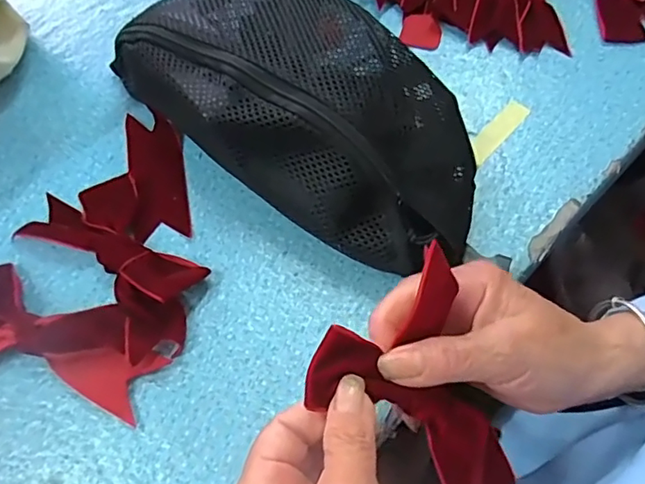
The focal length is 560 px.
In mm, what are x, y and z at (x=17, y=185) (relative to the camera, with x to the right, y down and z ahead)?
(-216, -40, 406)

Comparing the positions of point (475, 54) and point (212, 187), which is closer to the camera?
point (212, 187)

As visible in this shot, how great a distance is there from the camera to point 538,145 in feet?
1.33

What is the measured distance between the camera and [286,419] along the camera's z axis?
9.67 inches

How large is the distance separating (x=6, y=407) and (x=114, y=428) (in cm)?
6.7

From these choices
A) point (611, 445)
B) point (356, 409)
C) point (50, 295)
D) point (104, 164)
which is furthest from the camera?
point (104, 164)

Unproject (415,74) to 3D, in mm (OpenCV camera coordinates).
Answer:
(62, -111, 366)

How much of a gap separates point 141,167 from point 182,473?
20.6 centimetres

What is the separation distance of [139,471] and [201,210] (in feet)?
0.56

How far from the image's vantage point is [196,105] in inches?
13.62

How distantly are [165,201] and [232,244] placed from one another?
5.6cm

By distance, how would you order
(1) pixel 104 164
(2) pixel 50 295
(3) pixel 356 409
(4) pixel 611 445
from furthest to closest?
(1) pixel 104 164 → (2) pixel 50 295 → (4) pixel 611 445 → (3) pixel 356 409

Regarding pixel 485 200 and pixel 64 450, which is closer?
pixel 64 450

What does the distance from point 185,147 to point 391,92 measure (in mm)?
161

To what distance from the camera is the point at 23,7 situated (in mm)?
490

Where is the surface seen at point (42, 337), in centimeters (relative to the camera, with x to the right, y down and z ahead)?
(-16.3, 5.6, 33.4)

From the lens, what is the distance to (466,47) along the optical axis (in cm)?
45.0

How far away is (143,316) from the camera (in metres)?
0.35

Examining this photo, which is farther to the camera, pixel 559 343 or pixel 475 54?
pixel 475 54

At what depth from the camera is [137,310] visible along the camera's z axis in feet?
1.15

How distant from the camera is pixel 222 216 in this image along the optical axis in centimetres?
38.7

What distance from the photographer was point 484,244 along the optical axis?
0.36 metres

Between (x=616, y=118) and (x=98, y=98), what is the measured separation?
1.308 feet
